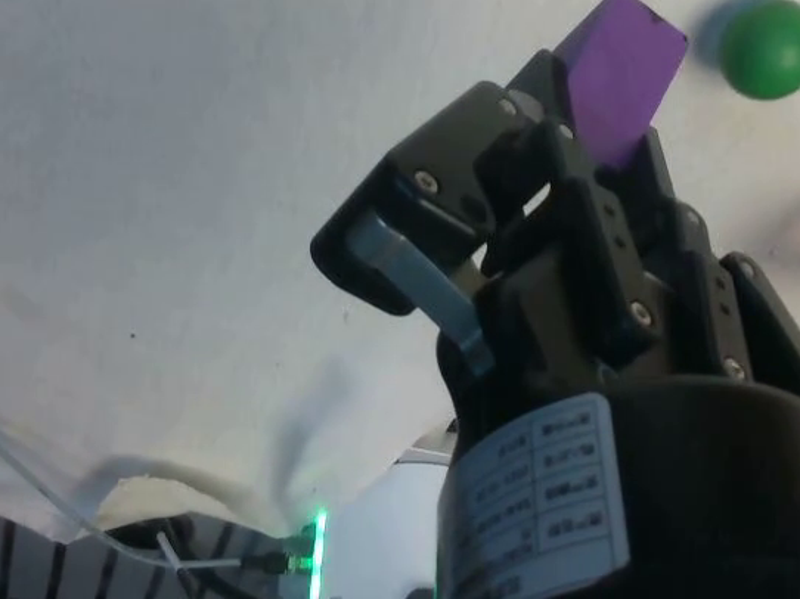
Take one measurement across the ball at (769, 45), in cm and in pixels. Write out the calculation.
Real span ≈ 4.2 cm
Edges: (769, 0), (769, 99)
Span in pixels = 99 − 0 = 99 px
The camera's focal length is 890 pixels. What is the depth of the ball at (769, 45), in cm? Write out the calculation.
Depth = focal length × real span ÷ span in pixels = 890 × 4.2 ÷ 99 = 37.8 cm
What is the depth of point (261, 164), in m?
0.461
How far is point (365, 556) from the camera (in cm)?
59.1
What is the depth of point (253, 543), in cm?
70.6
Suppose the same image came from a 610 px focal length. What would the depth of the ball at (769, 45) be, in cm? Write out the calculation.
Depth = focal length × real span ÷ span in pixels = 610 × 4.2 ÷ 99 = 25.9 cm
